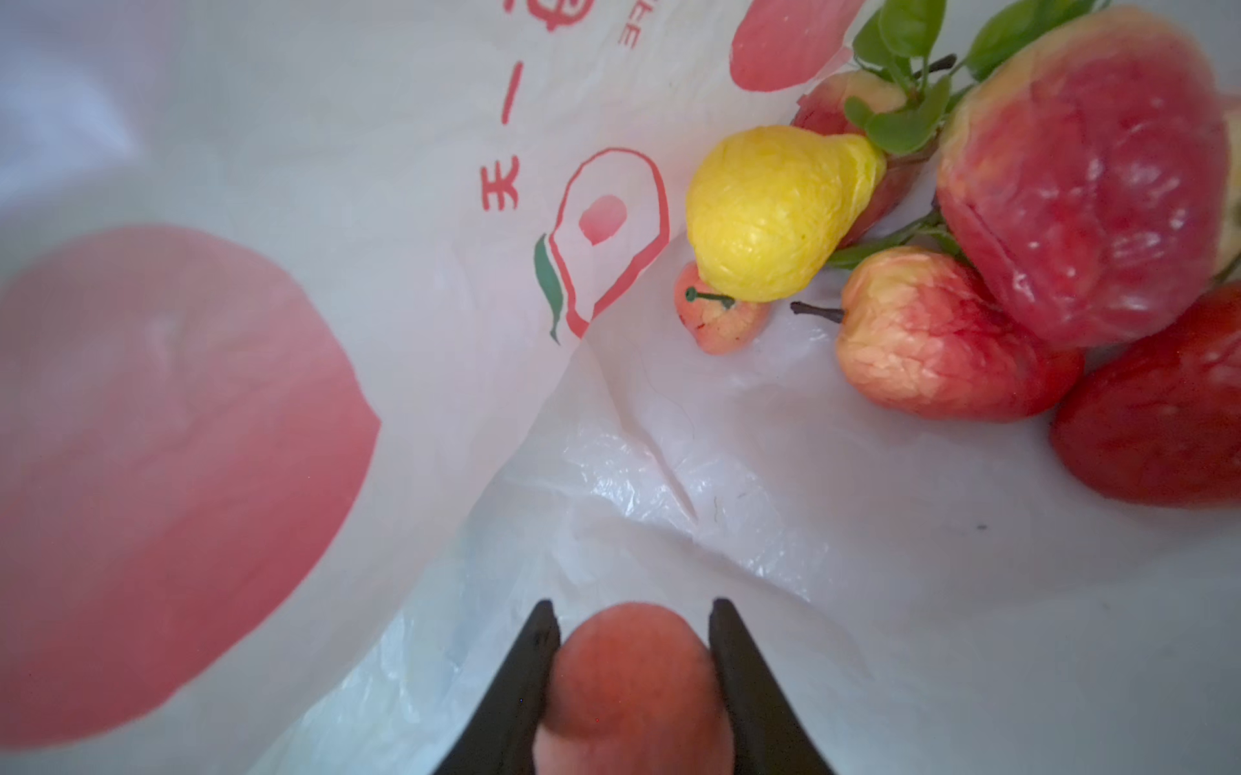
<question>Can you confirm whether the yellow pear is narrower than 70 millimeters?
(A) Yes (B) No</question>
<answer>A</answer>
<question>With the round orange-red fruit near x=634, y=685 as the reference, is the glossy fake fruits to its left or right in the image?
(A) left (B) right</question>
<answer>B</answer>
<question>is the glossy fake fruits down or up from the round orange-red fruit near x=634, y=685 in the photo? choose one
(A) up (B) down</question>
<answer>A</answer>
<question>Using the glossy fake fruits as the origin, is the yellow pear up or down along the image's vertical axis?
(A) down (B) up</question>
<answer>B</answer>
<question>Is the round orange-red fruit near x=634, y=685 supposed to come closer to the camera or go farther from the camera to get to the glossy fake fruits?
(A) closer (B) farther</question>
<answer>B</answer>
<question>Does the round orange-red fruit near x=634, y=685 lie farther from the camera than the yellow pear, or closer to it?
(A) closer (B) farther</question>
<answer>A</answer>
